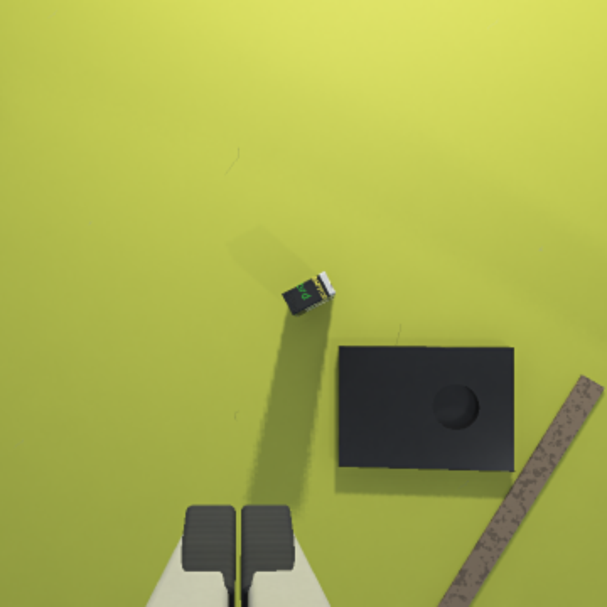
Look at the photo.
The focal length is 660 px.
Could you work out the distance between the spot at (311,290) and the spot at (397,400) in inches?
4
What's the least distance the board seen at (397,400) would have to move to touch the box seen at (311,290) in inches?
1
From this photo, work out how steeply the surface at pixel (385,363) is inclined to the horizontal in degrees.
0
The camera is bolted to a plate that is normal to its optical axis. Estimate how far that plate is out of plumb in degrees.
88
